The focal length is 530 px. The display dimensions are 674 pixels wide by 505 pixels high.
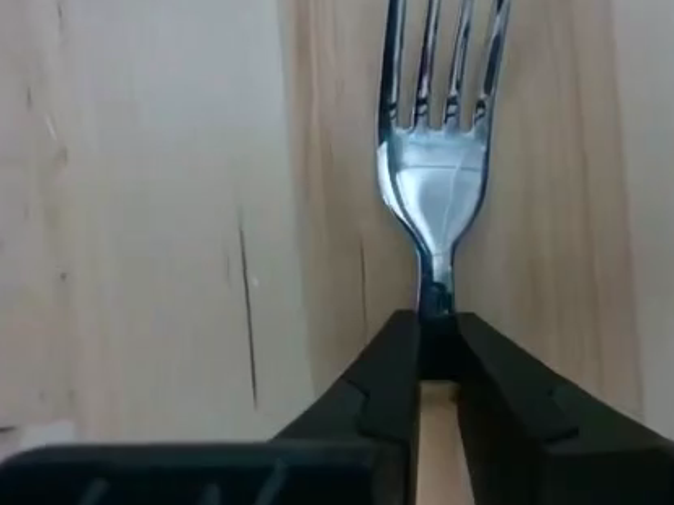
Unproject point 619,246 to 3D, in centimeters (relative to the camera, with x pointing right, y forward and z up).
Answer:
(6.1, 10.8, 0.1)

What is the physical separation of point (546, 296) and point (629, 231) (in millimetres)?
23

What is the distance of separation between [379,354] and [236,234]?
0.124 ft

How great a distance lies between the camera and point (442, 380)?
0.10 m

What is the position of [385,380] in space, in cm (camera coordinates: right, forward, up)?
(0.7, 7.3, -1.8)

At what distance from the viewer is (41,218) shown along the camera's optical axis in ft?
0.33

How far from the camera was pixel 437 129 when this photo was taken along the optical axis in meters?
0.10

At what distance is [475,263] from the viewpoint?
0.349 ft

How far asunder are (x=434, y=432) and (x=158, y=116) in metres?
0.08

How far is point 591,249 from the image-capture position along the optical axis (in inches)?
4.24

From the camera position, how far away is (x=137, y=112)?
99 mm

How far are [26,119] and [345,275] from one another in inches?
2.51

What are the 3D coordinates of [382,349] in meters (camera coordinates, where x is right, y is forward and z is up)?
(0.007, 0.084, -0.016)

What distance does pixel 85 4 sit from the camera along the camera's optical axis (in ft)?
0.32

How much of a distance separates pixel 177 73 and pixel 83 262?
0.127ft

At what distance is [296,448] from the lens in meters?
0.04

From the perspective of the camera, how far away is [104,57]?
0.10 m

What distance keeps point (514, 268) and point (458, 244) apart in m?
0.01
